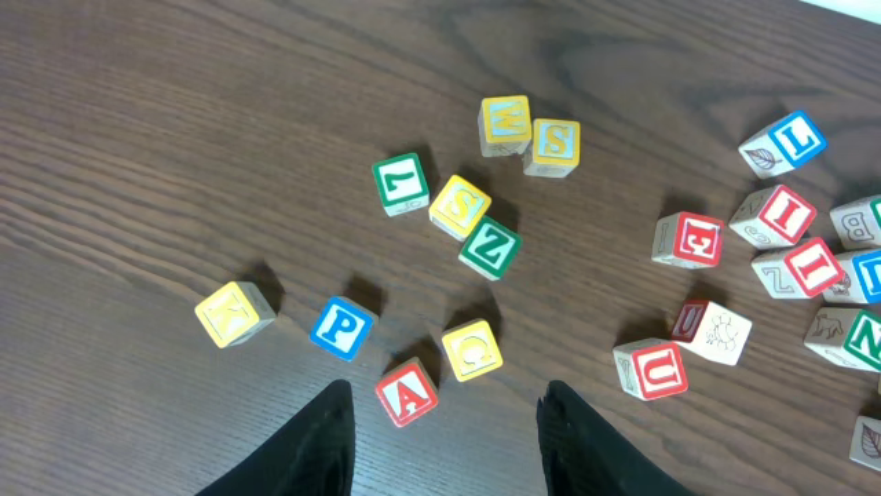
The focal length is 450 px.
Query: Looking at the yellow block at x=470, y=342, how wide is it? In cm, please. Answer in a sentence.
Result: To fit around the yellow block at x=470, y=342, the fingers should spread 3.0 centimeters.
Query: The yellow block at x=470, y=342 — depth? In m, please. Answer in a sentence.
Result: The yellow block at x=470, y=342 appears at a camera distance of 0.273 meters.
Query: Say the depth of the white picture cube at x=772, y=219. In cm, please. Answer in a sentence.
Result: From the viewpoint of this photo, the white picture cube at x=772, y=219 is 28.5 centimeters away.
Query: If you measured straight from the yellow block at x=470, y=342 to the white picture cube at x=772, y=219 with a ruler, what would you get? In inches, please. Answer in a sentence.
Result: The distance from the yellow block at x=470, y=342 to the white picture cube at x=772, y=219 is 8.3 inches.
